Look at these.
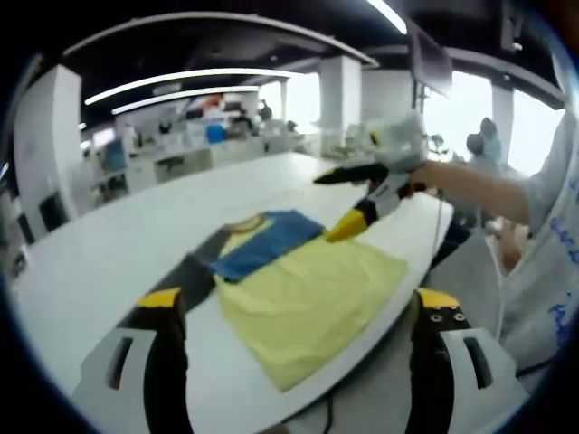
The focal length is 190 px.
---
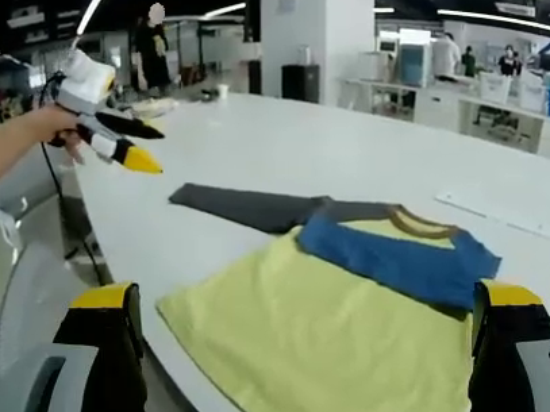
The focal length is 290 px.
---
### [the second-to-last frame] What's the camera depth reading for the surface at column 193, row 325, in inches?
~10.3 inches.

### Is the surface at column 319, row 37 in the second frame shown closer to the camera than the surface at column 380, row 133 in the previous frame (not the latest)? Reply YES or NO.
NO.

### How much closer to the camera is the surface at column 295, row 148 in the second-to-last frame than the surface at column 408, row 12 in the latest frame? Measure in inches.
87.2 inches.

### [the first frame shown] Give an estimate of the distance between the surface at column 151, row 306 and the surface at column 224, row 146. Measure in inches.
~101.6 inches.

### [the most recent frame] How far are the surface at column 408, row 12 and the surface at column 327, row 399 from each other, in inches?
~275.4 inches.

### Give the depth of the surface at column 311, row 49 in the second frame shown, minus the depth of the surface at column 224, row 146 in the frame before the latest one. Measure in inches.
16.5 inches.

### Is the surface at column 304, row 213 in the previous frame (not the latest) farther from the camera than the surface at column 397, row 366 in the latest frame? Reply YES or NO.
YES.

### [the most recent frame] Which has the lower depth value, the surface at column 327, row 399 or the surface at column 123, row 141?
The surface at column 327, row 399.

